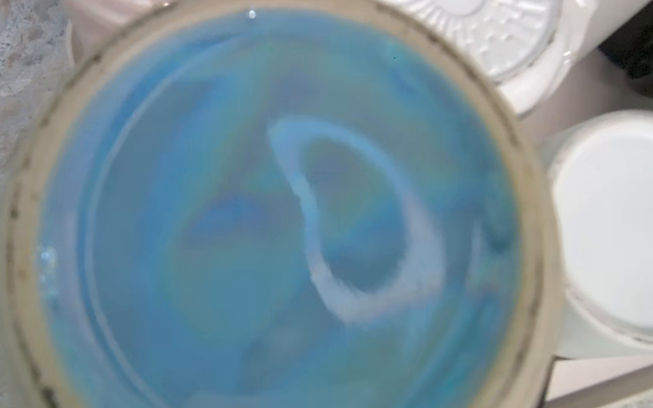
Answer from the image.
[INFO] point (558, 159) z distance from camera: 134 mm
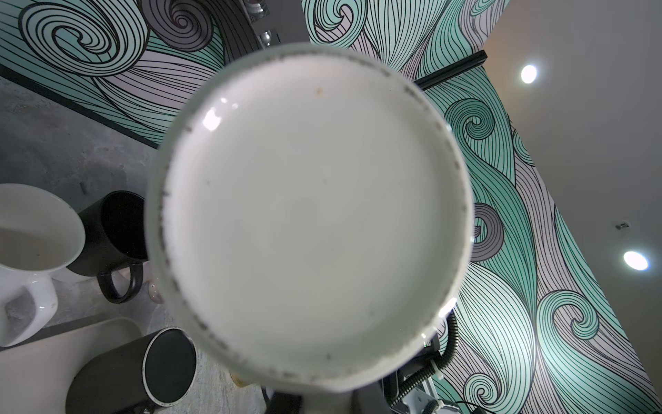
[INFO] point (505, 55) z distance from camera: 725 mm
